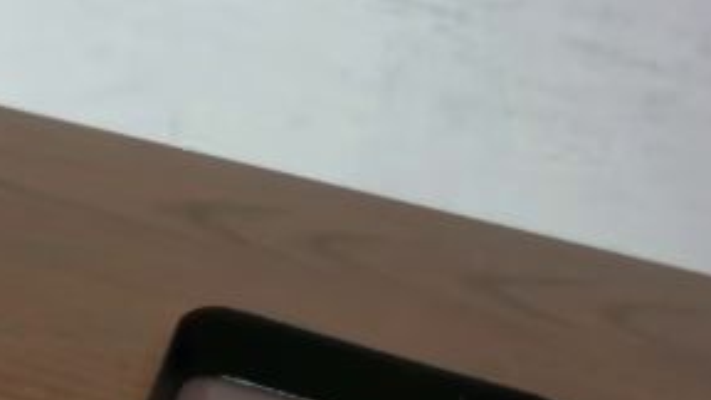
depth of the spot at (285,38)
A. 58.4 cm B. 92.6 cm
A

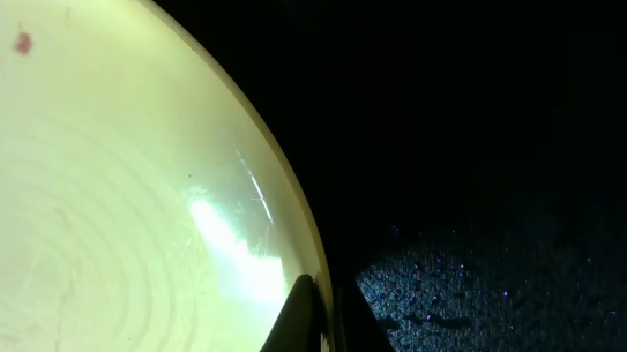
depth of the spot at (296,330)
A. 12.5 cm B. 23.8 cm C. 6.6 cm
C

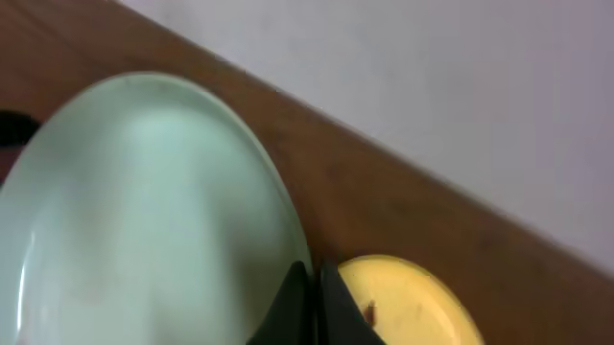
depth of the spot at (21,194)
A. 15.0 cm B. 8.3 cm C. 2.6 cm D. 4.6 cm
A

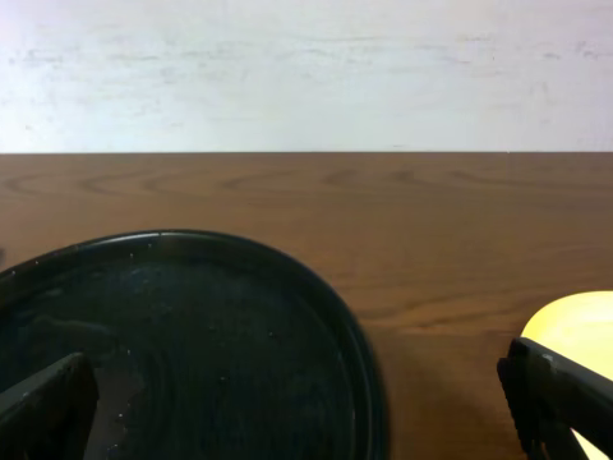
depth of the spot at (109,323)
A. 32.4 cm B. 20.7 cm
A

